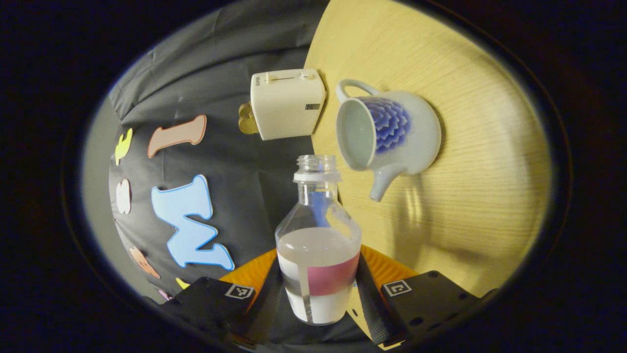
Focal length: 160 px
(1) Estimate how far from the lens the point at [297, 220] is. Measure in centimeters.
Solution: 9.9
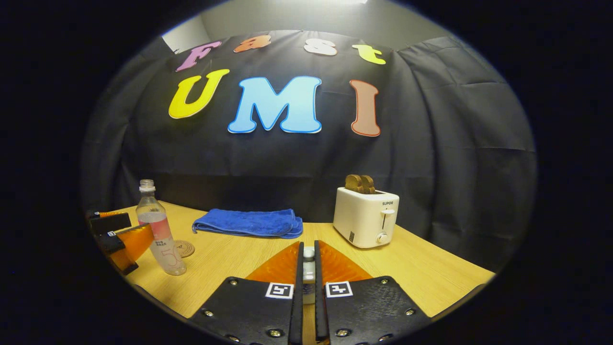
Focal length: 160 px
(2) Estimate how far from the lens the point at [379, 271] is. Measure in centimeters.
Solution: 24.5
